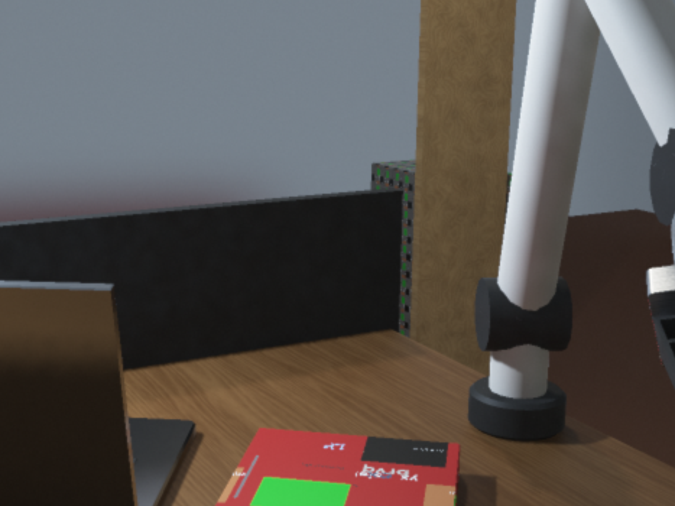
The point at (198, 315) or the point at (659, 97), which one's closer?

point at (659, 97)

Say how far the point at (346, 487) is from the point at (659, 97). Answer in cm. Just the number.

35.5

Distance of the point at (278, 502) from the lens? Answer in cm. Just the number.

76.5

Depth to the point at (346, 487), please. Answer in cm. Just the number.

79.2

